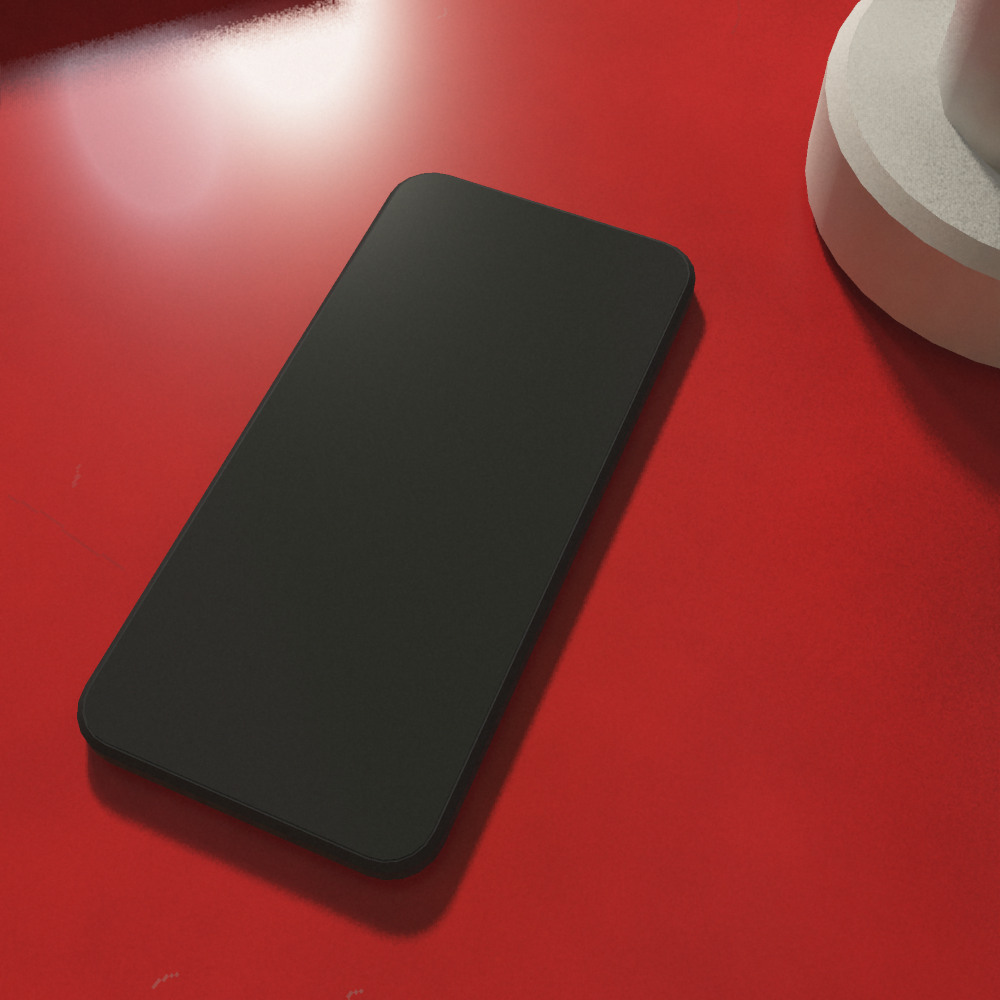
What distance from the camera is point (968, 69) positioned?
0.291 m

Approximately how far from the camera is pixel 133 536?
29.6 centimetres

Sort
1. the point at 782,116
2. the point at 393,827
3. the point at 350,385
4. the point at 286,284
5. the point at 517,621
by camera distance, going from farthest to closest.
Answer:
the point at 782,116
the point at 286,284
the point at 350,385
the point at 517,621
the point at 393,827

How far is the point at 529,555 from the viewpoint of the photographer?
28.3 centimetres

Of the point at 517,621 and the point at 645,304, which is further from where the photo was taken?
the point at 645,304

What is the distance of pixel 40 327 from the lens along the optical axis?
325 millimetres

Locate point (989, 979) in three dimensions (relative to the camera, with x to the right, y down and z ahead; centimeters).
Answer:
(8.8, 8.6, 24.7)

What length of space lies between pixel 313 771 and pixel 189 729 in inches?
1.02

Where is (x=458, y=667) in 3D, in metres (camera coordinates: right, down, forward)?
(-0.008, 0.033, 0.270)

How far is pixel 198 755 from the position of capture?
10.34 inches

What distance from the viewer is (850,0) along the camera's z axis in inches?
14.76

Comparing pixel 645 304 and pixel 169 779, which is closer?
pixel 169 779

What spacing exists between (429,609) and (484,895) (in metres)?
0.057

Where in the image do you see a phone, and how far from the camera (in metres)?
[393,526], 0.287 metres

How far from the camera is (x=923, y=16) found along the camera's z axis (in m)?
0.321

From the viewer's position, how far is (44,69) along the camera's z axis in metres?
0.368

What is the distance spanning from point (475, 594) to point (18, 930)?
107mm
